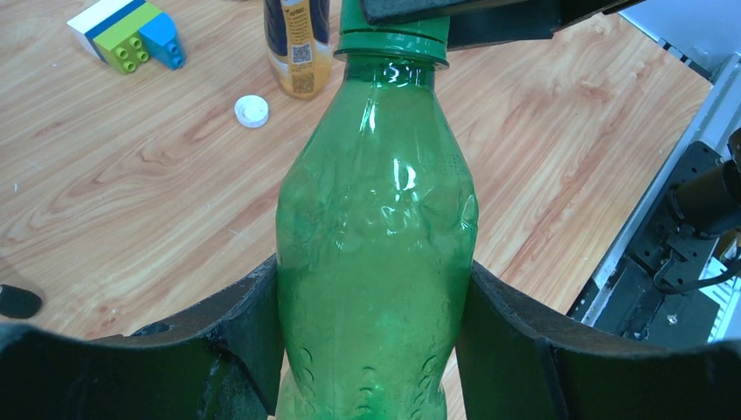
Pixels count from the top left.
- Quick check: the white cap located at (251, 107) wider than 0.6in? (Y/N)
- Y
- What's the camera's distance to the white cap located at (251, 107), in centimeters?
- 35.7cm
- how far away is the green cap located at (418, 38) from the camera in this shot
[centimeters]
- 9.3cm
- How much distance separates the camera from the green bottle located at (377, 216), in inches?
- 3.6in
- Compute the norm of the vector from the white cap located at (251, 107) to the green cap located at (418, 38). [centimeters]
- 30.0cm
